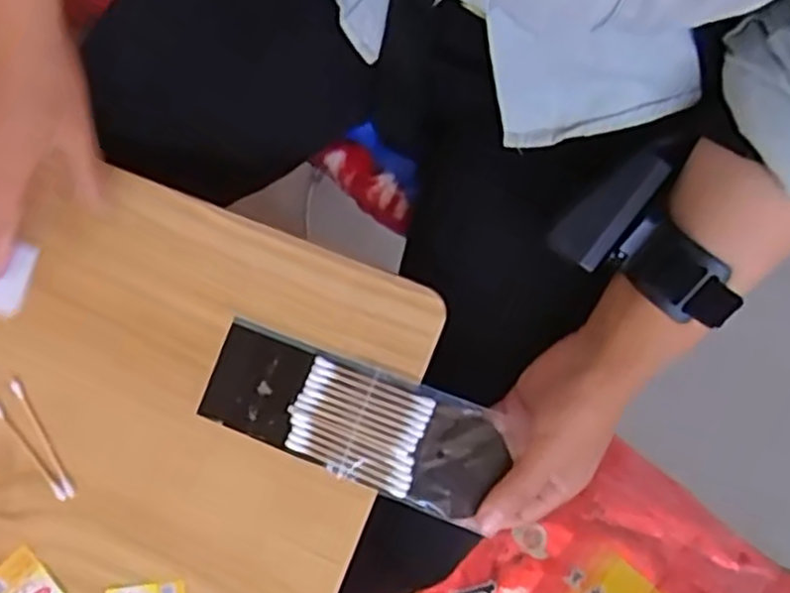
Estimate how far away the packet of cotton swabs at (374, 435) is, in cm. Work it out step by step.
Endpoints: (217, 360), (500, 479)
Actual span ~ 17.3 cm
Span in the image = sqrt((500 - 217)**2 + (479 - 360)**2) = 307 px
Focal length ~ 750 px
Distance from the camera = focal length * actual span / span in the image = 750 * 17.3 / 307 = 42.3 cm
